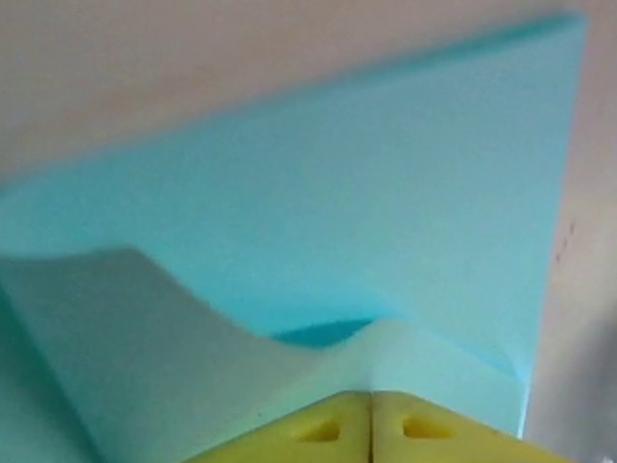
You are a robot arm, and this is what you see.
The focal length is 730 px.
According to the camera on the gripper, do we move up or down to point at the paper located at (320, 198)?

up

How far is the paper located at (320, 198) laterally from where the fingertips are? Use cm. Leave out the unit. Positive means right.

-0.6

